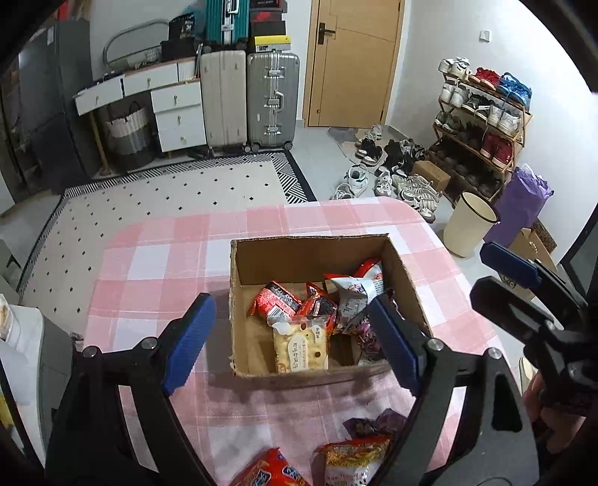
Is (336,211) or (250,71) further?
(250,71)

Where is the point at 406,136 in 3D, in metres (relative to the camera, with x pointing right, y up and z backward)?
(1.404, 1.232, -2.426)

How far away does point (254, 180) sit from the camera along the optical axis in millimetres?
1693

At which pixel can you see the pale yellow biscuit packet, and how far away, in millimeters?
[301,347], 288 millimeters

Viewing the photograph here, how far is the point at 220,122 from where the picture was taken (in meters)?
1.715

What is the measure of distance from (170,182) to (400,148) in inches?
85.96

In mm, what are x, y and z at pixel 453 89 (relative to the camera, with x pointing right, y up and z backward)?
(1344, 1230, -1287)

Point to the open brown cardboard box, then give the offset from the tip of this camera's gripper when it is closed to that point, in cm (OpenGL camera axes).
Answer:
[316,257], offset (3.7, 0.1, -23.0)

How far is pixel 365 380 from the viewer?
11.59 inches

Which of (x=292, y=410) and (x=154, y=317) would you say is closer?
(x=292, y=410)

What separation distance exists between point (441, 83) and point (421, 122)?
0.580m

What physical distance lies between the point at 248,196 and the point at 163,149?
1016 millimetres

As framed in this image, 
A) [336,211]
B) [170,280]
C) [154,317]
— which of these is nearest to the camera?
[154,317]

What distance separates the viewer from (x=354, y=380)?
295mm

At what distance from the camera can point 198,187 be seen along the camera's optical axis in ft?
5.228

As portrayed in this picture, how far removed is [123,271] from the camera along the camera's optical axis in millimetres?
398

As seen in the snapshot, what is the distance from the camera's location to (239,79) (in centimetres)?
147.3

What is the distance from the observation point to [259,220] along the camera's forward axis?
53.7 centimetres

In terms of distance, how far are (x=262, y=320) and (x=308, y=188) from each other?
141.3 centimetres
